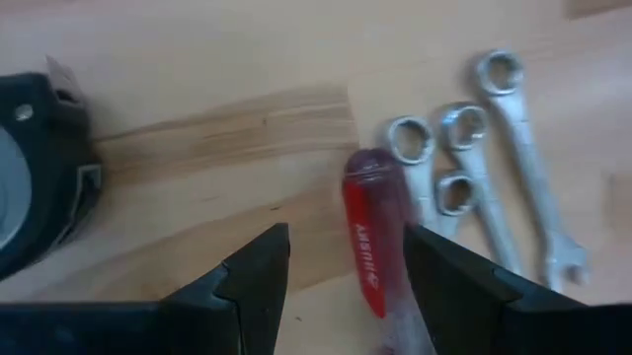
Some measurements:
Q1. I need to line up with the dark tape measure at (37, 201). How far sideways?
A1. I'd say 9.4 cm to the left.

